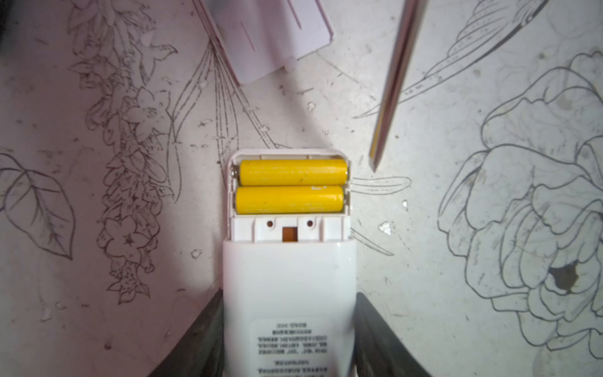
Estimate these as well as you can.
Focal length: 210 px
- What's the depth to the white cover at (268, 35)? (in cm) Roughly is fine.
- 10 cm
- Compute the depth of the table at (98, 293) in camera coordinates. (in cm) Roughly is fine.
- 10 cm
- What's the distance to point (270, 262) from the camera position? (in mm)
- 80 mm
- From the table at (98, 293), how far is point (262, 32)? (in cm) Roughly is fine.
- 13 cm
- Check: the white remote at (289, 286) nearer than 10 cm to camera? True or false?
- true
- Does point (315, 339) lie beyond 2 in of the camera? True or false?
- true
